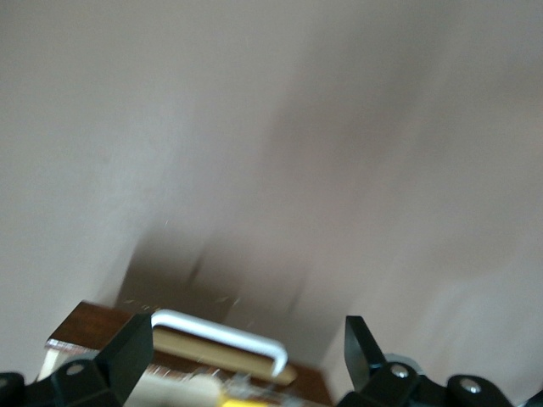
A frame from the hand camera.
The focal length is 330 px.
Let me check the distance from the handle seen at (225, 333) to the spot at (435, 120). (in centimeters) That's roughly 42.5 cm.
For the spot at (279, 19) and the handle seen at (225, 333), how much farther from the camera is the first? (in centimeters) Roughly 6.7 cm.
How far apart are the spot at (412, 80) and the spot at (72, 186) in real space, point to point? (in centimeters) They're about 50.7 cm apart.
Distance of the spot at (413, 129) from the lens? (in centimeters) It's roughly 49.4 cm from the lens.
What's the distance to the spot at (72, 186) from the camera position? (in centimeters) The depth is 45.1 cm.
